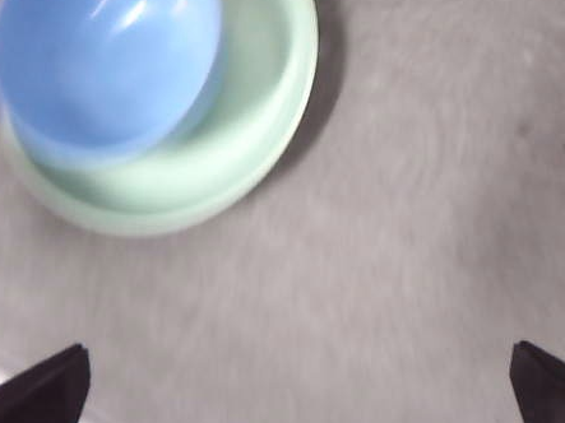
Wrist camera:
**Reading the photo left to right like a line of English text, do you come to the blue bowl near x=106, y=37 after or before the photo's centre? Format: JSON**
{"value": "before"}

**Would the blue bowl near x=106, y=37 have to move leftward in the picture to reach its centre? Format: JSON**
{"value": "no"}

